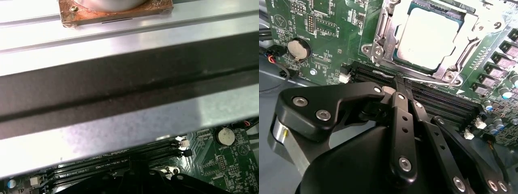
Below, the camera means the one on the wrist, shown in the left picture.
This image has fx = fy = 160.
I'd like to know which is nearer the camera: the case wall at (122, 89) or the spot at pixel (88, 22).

the case wall at (122, 89)

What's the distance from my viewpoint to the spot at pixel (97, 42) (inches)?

8.5 in

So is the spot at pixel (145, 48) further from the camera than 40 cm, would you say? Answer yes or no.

no

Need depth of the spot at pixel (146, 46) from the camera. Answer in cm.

22.1 cm

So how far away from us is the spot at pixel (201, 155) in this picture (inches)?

7.0 in

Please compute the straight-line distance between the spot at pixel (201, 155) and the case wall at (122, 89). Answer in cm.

18.2 cm

